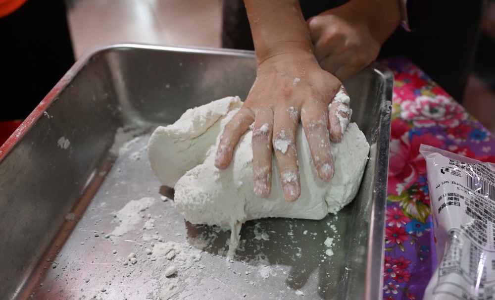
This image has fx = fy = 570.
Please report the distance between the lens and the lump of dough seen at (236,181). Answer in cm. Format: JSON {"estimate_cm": 67.8}
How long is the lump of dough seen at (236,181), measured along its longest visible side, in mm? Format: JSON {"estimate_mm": 260}
